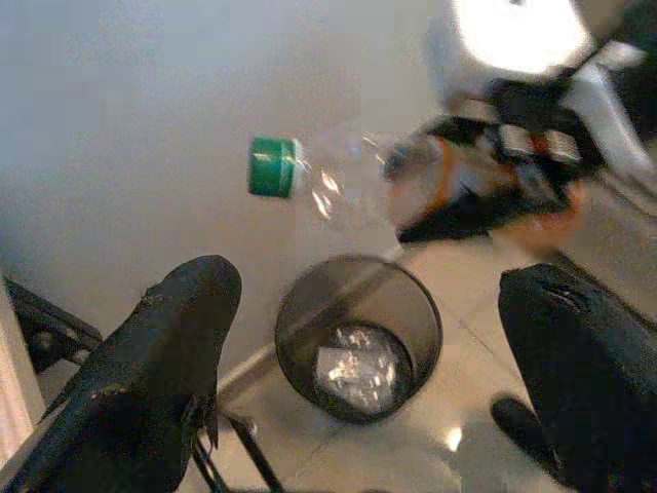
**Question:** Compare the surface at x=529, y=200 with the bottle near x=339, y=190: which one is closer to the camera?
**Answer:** The surface at x=529, y=200

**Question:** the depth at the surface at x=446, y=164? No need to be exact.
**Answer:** 20 cm

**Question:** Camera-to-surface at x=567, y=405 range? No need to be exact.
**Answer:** 7 cm

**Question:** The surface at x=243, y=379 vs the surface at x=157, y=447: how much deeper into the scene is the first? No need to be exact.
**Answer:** 75 cm

